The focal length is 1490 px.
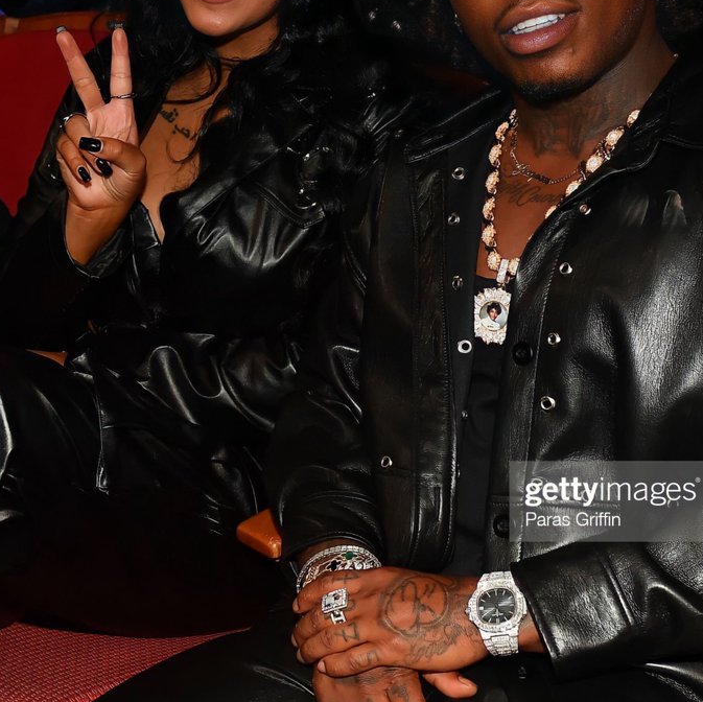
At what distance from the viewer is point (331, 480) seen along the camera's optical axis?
5.99ft

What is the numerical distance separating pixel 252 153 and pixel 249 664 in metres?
0.85

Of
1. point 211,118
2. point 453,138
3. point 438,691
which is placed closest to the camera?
point 438,691

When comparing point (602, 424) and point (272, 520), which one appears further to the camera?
point (272, 520)

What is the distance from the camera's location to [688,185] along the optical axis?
158cm

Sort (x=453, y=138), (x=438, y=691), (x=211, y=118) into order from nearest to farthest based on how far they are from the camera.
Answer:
(x=438, y=691)
(x=453, y=138)
(x=211, y=118)

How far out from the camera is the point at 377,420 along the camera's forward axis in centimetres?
178

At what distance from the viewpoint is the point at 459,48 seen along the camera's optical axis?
205cm

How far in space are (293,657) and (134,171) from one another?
787mm

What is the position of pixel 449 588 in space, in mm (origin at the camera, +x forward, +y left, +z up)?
(1561, -103, -248)

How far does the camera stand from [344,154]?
221cm

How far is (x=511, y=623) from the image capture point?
1513 mm

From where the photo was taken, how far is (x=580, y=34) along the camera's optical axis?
5.53ft

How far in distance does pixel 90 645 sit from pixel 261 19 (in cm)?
98

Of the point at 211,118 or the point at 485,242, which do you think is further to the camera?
the point at 211,118

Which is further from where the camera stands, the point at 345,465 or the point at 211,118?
the point at 211,118

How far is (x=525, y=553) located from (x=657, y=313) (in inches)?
11.5

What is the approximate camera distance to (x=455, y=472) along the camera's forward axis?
1700 millimetres

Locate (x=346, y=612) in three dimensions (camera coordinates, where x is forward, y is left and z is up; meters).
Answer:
(1.60, 0.01, -0.28)

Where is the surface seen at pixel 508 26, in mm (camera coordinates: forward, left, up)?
(1714, -183, 378)

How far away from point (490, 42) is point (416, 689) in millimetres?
750

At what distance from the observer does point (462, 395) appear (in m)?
1.72

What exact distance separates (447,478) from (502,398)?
0.13 meters
